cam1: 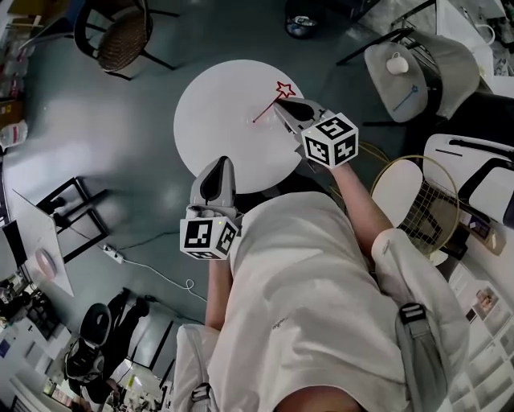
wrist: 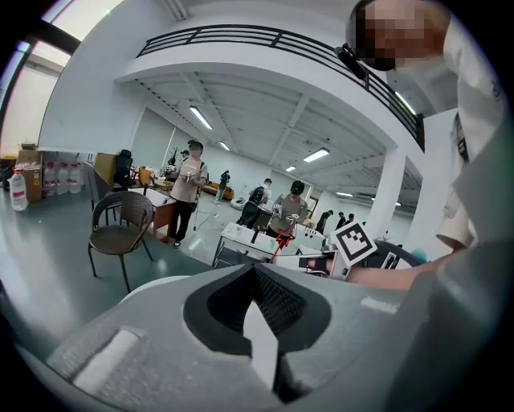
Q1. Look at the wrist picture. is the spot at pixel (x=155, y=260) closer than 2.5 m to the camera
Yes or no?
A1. Yes.

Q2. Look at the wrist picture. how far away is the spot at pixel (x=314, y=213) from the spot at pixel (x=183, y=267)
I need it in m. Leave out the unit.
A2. 5.04

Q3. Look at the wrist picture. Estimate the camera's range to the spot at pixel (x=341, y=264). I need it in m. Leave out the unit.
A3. 0.17

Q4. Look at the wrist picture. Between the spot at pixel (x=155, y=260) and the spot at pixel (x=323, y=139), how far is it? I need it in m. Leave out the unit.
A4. 3.58

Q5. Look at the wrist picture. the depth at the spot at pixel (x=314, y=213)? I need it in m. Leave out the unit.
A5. 4.87

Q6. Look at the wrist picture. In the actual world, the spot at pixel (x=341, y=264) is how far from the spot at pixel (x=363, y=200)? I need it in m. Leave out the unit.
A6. 5.63

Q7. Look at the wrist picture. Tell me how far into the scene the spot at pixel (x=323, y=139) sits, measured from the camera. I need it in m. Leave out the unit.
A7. 2.33

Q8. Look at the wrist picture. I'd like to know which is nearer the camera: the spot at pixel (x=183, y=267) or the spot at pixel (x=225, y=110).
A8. spot at pixel (x=183, y=267)

